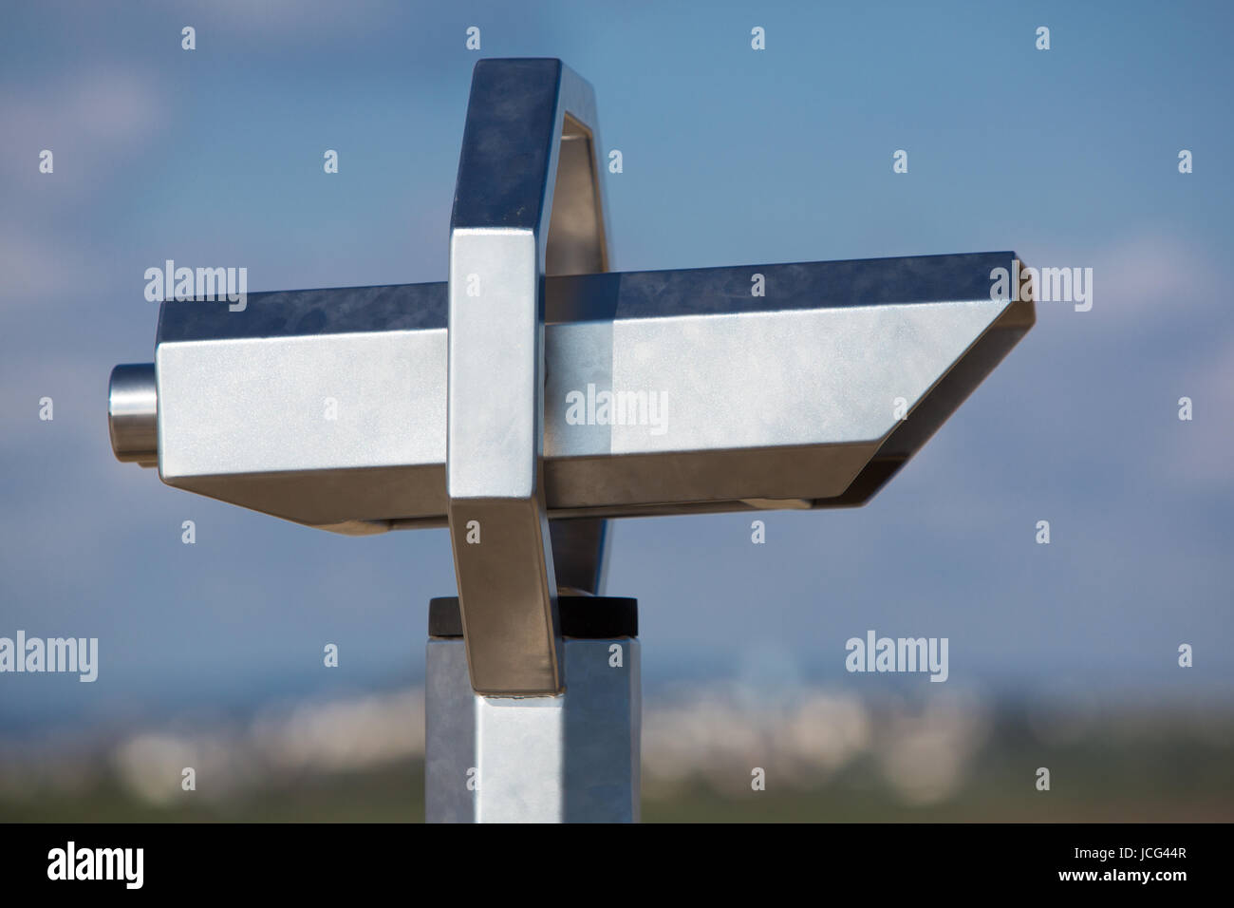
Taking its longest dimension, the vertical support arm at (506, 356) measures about 33.0 cm.
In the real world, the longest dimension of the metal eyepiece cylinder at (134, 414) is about 5.4 cm.
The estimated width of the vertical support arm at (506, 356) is 4.6 cm.
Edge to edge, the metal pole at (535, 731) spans 12.9 cm.
